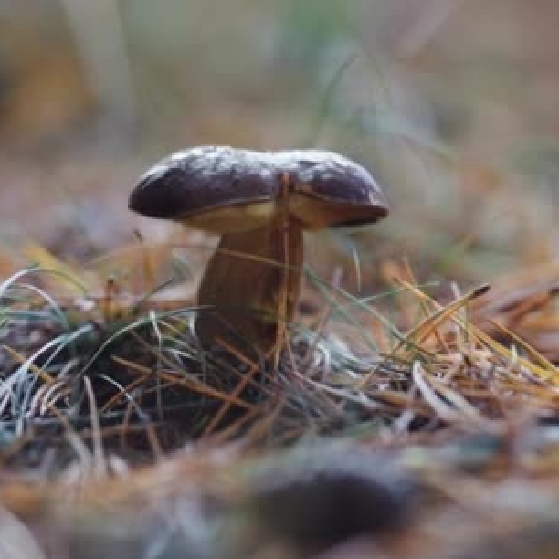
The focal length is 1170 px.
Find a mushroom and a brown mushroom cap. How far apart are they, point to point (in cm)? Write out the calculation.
Mushroom: at (256, 229), depth ≈ 30.9 cm
Brown mushroom cap: at (256, 189), depth ≈ 27.7 cm
Gap across the image ≈ 0.8 cm
Depth gap = 30.9 − 27.7 = 3.2 cm
Distance = √(gap across the image² + depth gap²) = √(0.8² + 3.2²) = 3.3 cm
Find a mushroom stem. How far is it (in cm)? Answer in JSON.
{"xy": [253, 287], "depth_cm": 31.4}
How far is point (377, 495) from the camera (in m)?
0.22
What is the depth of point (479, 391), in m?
0.28
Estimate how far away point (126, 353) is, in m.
0.31
